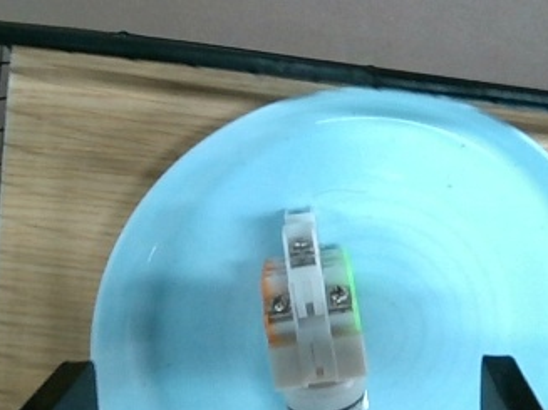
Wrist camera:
Question: Should the camera pan right to bring the light blue plate @ (496, 271) to the centre of the shot? Return JSON.
Answer: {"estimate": "yes"}

Question: Which side, left or right, should the arm veer to deliberately nudge the light blue plate @ (496, 271)? Return JSON.
Answer: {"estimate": "right"}

